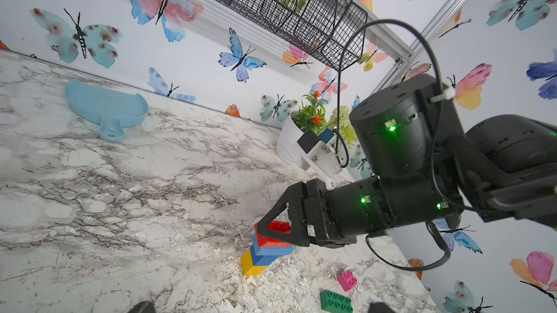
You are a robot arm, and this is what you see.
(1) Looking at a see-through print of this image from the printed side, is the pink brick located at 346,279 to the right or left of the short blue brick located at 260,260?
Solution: Right.
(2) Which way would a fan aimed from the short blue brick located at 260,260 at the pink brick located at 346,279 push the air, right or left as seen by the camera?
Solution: Right.
